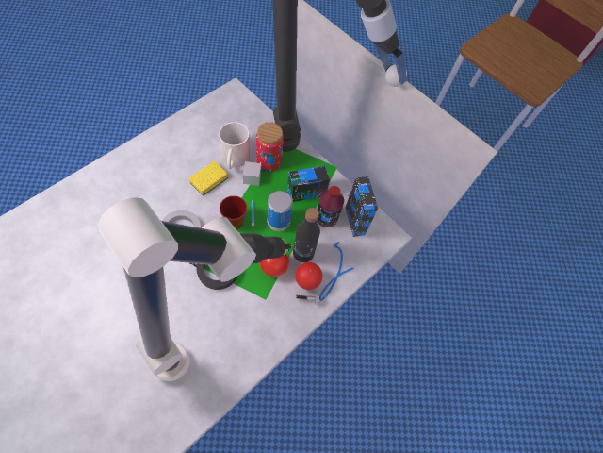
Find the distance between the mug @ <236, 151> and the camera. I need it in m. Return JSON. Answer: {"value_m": 1.26}
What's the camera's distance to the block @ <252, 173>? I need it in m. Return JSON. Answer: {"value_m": 1.27}
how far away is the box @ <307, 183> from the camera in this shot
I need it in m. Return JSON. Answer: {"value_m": 1.22}
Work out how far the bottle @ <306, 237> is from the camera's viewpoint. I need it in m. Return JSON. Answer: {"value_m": 1.07}
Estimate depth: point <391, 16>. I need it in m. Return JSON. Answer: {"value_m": 1.02}
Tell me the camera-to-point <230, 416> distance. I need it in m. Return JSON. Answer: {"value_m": 1.63}
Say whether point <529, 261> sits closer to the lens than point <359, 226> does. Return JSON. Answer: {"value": false}
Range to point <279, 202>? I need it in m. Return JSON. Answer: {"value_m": 1.15}
